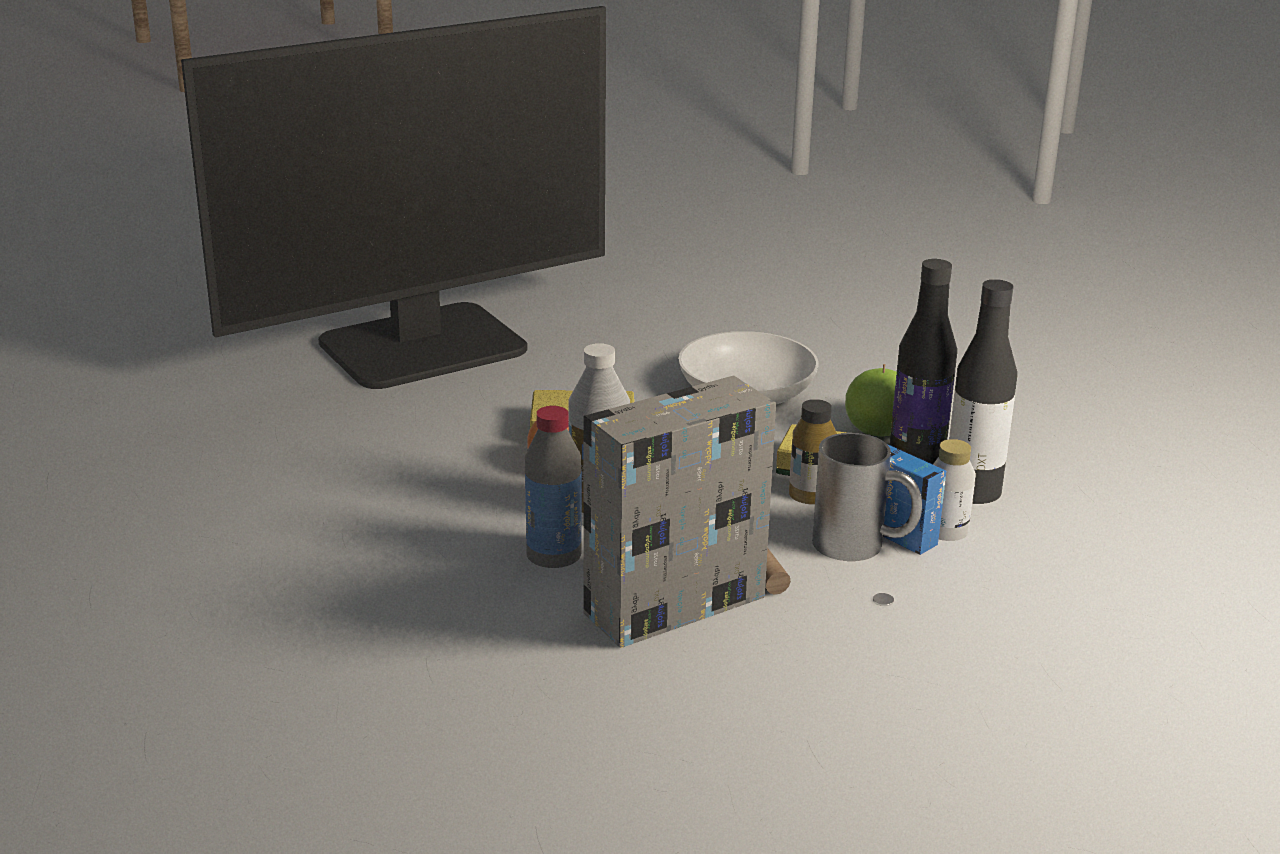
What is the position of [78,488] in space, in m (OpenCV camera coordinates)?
(-0.579, 0.063, 1.697)

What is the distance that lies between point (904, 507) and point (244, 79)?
830mm

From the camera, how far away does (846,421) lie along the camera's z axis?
1857 millimetres

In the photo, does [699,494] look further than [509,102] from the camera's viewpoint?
No

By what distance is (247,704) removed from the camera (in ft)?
4.527

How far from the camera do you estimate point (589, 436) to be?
1.412m

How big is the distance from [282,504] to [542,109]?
23.48 inches

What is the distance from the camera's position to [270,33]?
3.355 meters

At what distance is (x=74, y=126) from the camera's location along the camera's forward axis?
9.134 feet

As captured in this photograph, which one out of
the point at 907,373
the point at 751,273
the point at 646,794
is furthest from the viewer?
the point at 751,273

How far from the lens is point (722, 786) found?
4.251ft

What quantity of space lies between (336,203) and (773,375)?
1.785 feet

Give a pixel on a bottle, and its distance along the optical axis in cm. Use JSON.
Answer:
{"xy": [956, 489], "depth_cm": 160.3}

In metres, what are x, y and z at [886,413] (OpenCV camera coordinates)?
(0.267, -0.015, 1.783)

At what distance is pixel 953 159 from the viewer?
2696mm

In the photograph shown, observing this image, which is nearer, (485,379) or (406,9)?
(485,379)

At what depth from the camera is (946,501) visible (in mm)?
1611

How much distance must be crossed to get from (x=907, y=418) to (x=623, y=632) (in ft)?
1.440
